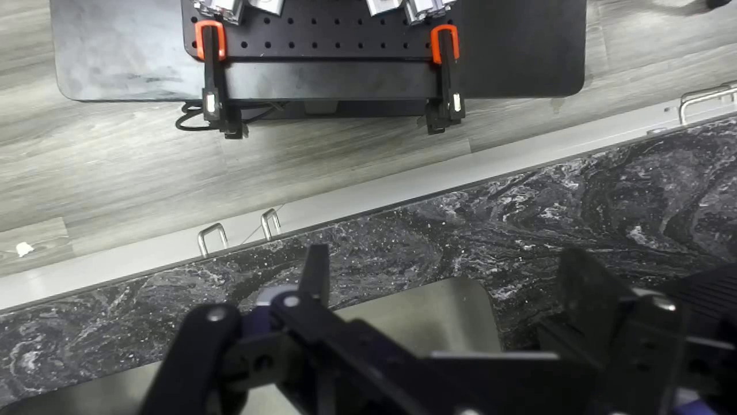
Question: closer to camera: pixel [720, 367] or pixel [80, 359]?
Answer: pixel [720, 367]

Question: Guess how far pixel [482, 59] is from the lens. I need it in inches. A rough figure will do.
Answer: 17

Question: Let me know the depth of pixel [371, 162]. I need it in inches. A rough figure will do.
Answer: 19

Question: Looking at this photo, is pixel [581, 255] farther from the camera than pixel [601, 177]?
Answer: No.

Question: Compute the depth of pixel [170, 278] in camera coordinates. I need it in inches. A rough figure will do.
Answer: 16

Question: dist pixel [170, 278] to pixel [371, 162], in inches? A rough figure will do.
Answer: 9

